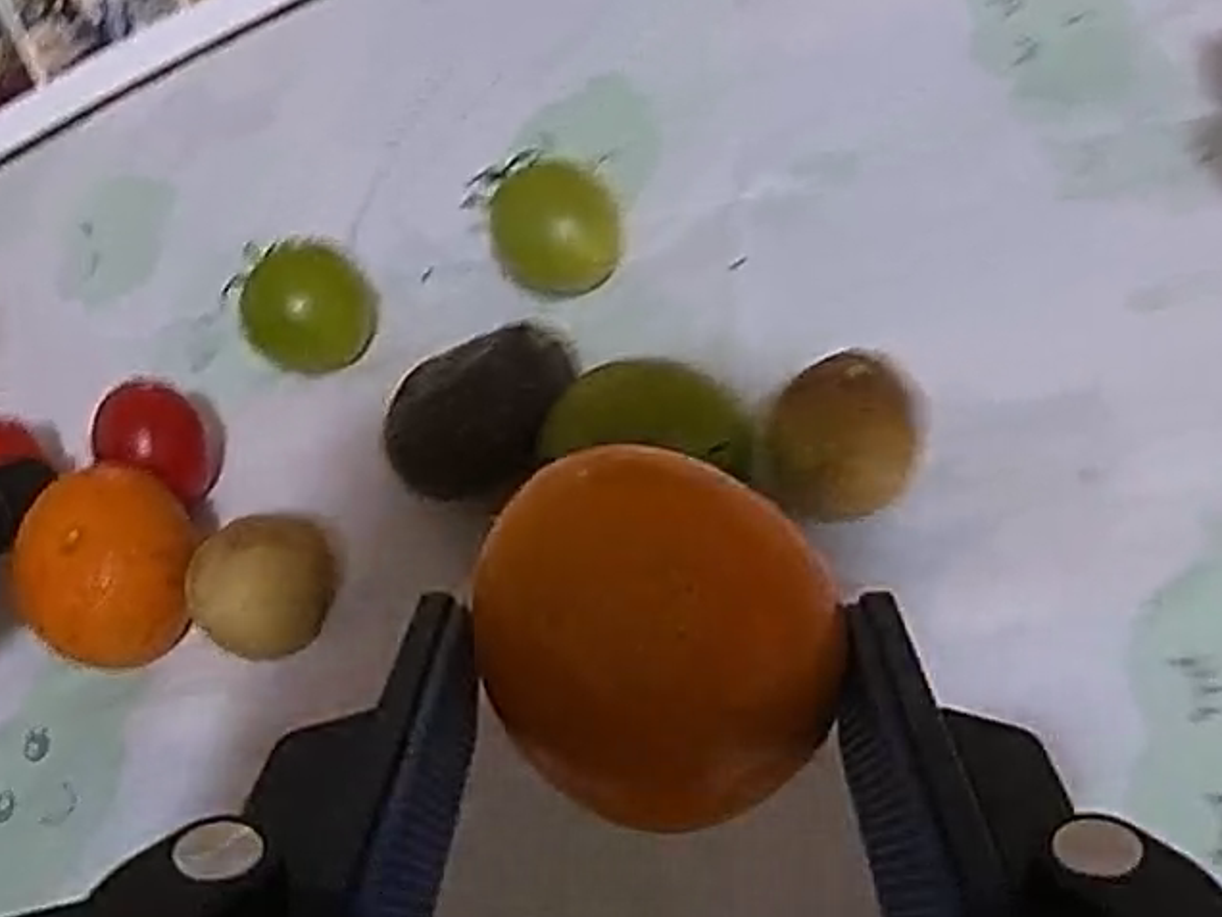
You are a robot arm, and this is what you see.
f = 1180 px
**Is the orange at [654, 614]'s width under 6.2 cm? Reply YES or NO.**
YES

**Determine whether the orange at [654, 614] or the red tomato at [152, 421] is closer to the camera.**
orange

